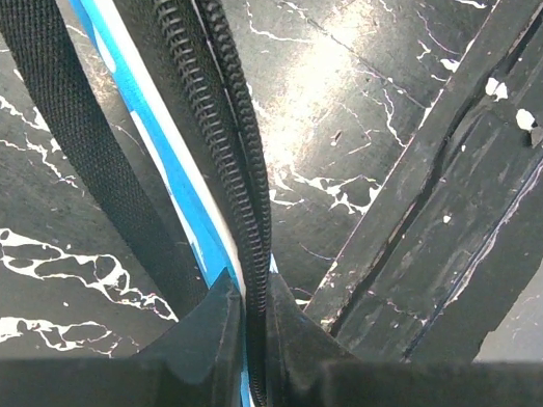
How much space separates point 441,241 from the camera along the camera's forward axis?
1.120ft

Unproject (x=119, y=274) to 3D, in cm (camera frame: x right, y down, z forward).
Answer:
(-9.9, 4.7, 29.0)

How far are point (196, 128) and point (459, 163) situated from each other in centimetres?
27.2

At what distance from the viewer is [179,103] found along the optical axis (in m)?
0.108

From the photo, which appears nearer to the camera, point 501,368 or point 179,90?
point 501,368

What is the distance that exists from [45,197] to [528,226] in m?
0.348

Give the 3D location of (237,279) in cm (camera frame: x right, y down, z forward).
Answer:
(-0.9, 2.1, 12.1)

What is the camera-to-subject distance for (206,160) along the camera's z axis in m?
0.113

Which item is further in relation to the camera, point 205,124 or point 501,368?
point 205,124

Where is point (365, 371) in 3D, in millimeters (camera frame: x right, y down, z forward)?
(7, 12, 33)

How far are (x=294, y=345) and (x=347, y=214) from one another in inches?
9.45

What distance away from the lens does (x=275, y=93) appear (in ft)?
0.949

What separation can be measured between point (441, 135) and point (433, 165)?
2.2 centimetres

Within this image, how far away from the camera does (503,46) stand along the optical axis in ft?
1.048

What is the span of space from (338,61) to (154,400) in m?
0.286

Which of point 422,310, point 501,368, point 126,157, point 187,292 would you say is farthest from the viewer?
point 422,310

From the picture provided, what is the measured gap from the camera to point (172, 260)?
0.951ft

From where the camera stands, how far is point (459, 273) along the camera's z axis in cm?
34.9

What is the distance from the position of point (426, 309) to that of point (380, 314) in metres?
0.038

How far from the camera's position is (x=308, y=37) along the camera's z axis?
0.941 feet

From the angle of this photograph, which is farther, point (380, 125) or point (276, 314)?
point (380, 125)

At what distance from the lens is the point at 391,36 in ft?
0.980

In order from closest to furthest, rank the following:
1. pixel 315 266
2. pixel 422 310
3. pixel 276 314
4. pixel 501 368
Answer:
pixel 501 368
pixel 276 314
pixel 315 266
pixel 422 310
